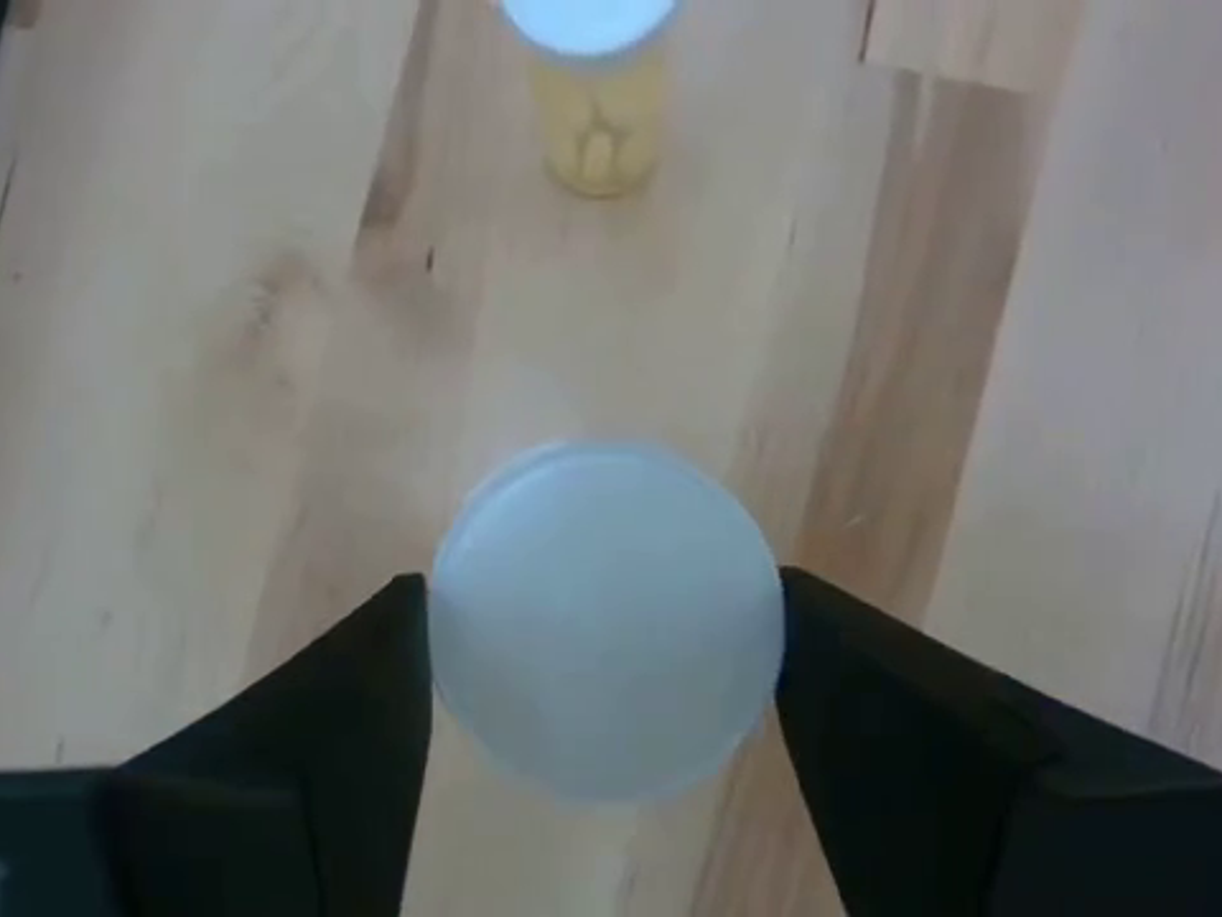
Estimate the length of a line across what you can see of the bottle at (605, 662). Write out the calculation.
True size ≈ 4.5 cm
Endpoints: (605, 444), (605, 801)
Size in pixels = 801 - 444 = 357 px
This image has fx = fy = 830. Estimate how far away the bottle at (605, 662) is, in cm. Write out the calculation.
Depth = focal length × true size / size in pixels = 830 × 4.5 / 357 = 10.5 cm
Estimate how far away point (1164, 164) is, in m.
0.16
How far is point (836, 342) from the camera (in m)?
0.17
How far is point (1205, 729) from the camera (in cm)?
15.6
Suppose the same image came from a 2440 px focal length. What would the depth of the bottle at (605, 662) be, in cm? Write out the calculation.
Depth = focal length × true size / size in pixels = 2440 × 4.5 / 357 = 30.8 cm
